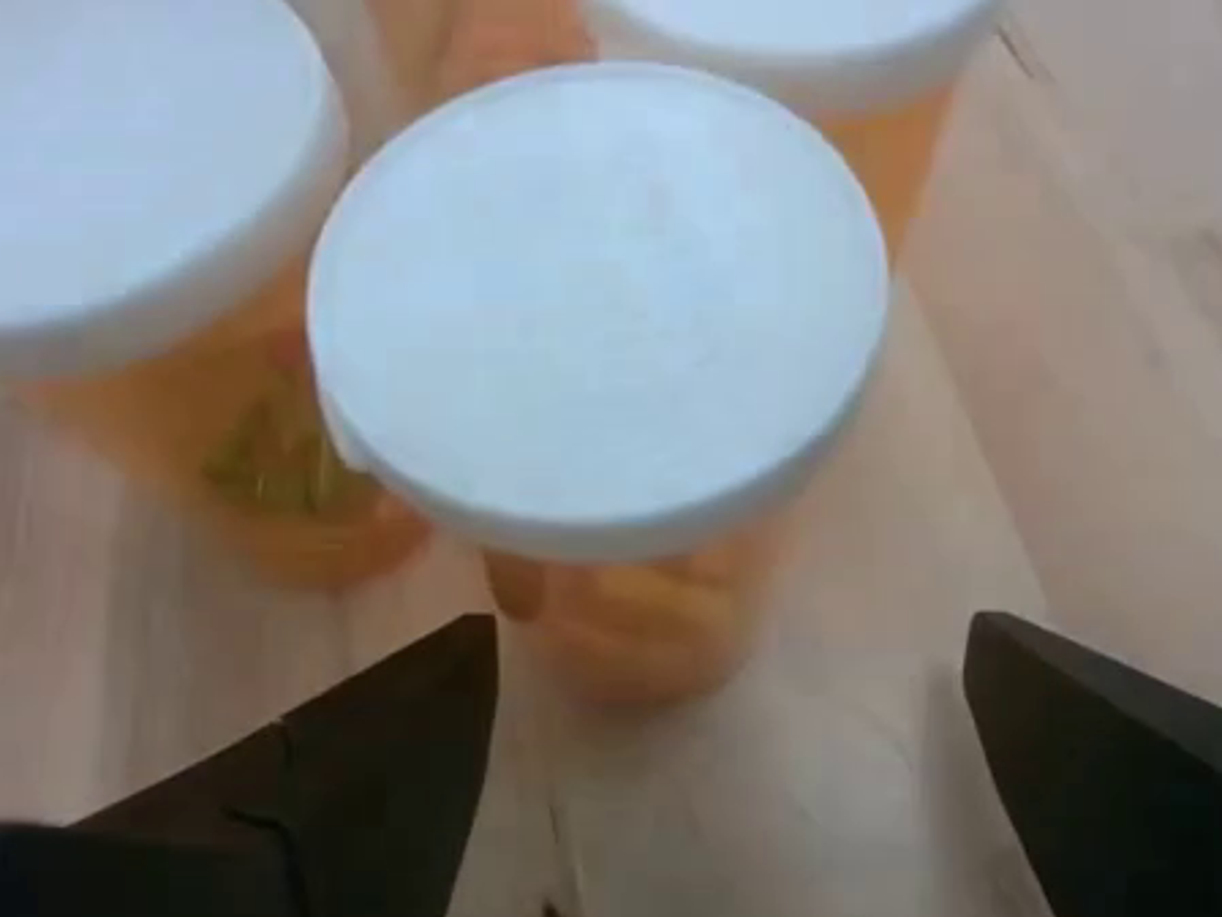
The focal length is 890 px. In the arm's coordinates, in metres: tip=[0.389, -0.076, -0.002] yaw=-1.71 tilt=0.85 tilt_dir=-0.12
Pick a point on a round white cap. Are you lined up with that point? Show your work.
Round white cap: pixel (845, 55)
Where the gripper would land if lowered vertically: (734, 643)
Gap right in the image ≈ 0.009 m
Gap up in the image ≈ 0.039 m
Image right, in the arm's axes = (cos(yaw), sin(yaw)) = (cos(-1.71), sin(-1.71)) = (-0.139, -0.990)
Image up, in the arm's axes = (-sin(yaw), cos(yaw)) = (0.990, -0.139)
Move = gap right × image right + gap up × image up = 0.009 × (-0.139, -0.990) + 0.039 × (0.990, -0.139) = (0.037, -0.014) m
New position = tip + move = (0.389, -0.076) + (0.037, -0.014) = (0.426, -0.090) m
Distance to move = √(0.037² + (-0.014)²) = 0.040 m
Lined up (within 0.02 m)? 0.040 ≥ 0.02, so no
